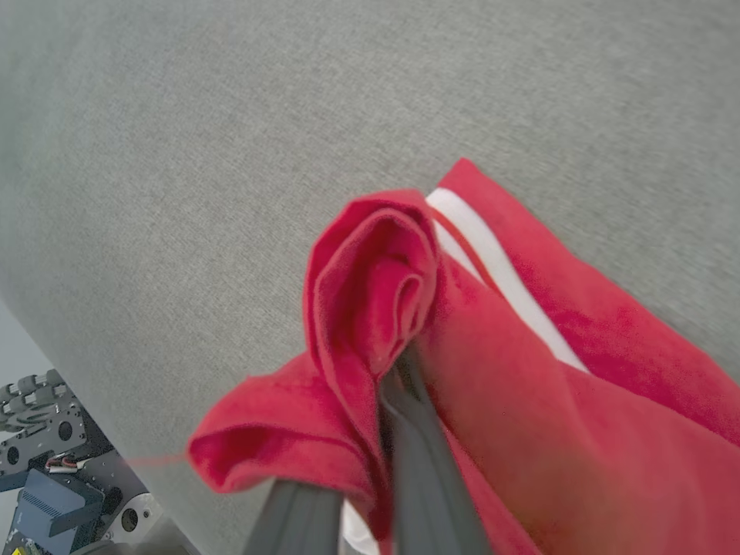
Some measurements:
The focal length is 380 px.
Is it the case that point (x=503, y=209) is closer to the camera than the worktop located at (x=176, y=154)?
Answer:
Yes
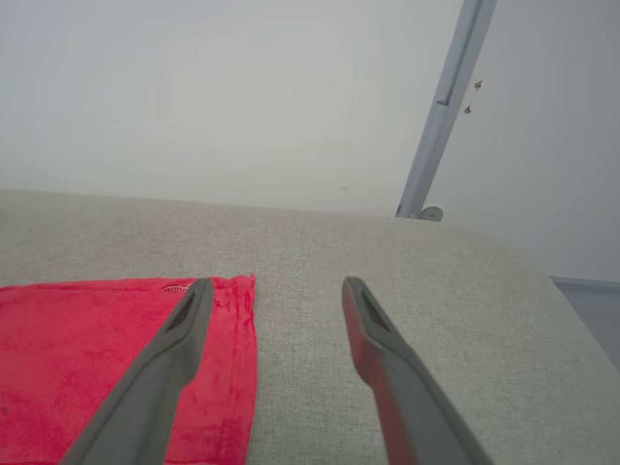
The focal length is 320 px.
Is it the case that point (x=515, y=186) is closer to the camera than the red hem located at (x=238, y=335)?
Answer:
No
